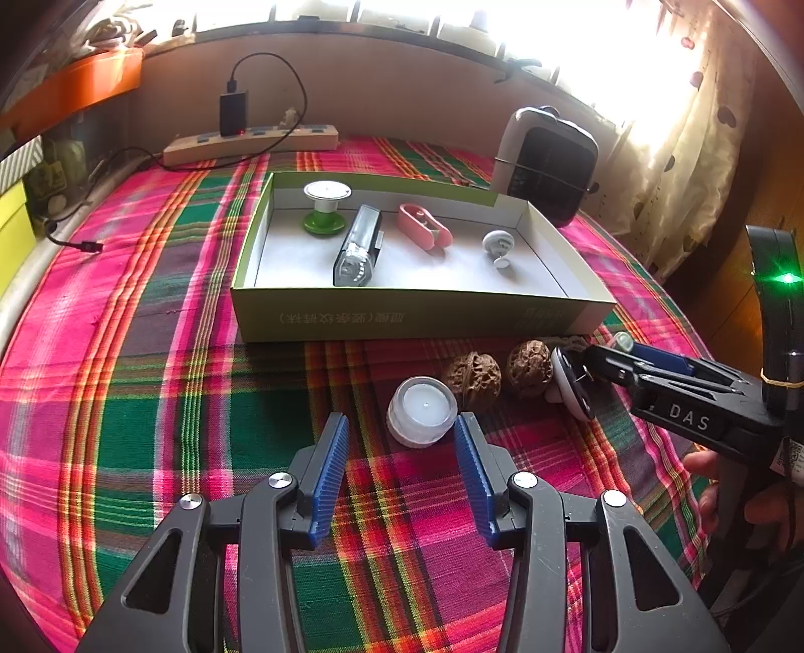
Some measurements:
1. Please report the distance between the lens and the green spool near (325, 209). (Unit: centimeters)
20.0 cm.
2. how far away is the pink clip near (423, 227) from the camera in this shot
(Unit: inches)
8.5 in.
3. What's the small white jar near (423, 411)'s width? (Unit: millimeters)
31 mm.
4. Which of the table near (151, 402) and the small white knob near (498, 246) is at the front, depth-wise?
The table.
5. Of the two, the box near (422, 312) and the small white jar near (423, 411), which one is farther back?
The box.
